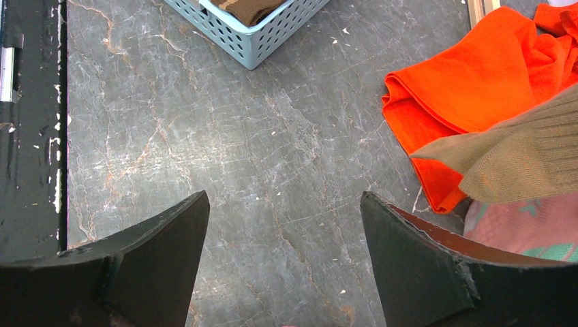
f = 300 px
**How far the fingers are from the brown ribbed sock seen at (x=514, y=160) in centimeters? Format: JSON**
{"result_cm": 14.3}

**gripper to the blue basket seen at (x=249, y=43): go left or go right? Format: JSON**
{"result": "left"}

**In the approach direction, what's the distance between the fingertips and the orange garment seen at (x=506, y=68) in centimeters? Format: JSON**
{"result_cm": 22.9}

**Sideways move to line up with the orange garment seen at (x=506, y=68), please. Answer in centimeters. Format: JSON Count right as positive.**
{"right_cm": 26.4}

